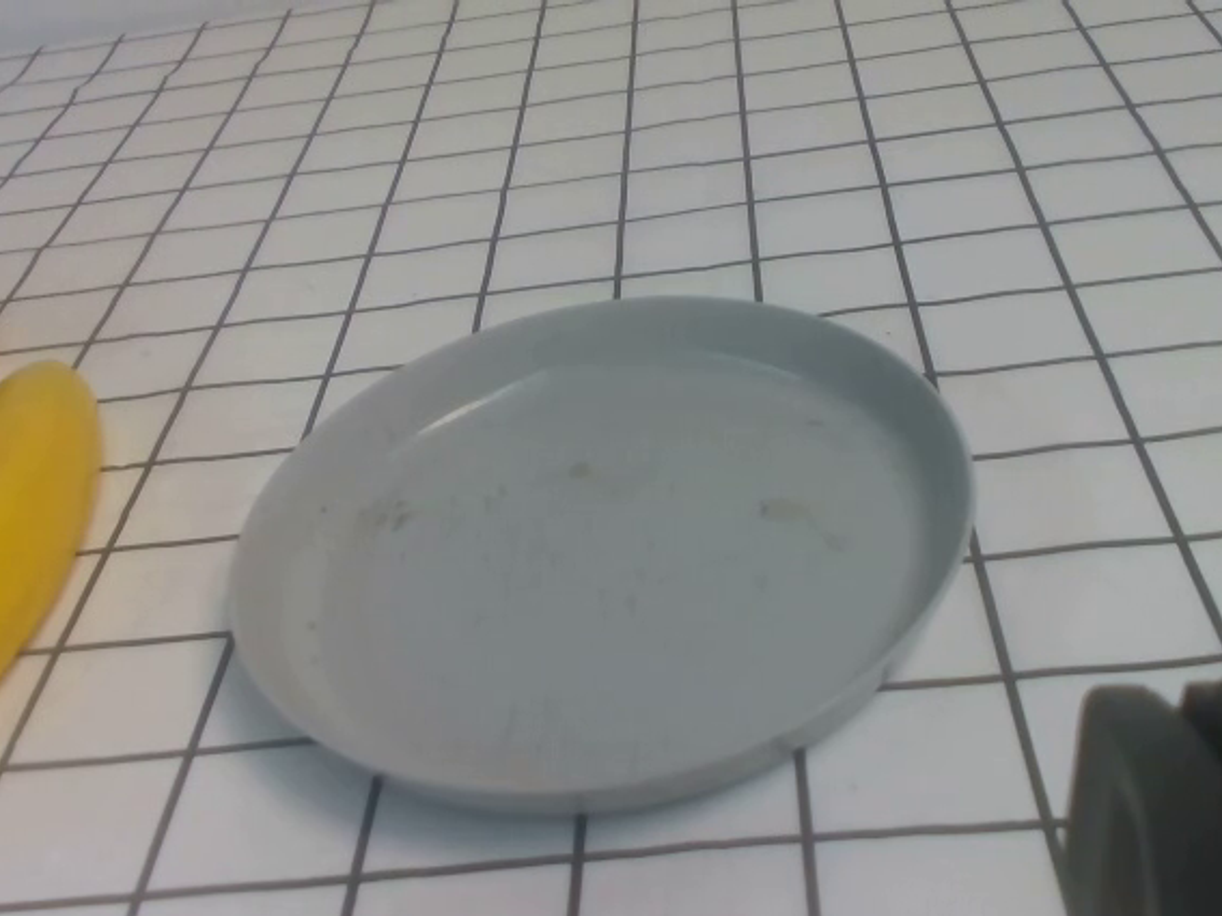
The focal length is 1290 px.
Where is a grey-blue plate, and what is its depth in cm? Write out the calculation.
Position in the image: (608, 550)
Endpoints: (238, 556), (960, 556)
Apparent span = 960 − 238 = 722 px
Real span ≈ 18.2 cm
Distance from the camera = focal length × real span / apparent span = 1290 × 18.2 / 722 = 32.5 cm
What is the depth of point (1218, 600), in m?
0.307
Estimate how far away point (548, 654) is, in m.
0.315
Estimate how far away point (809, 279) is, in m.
0.432
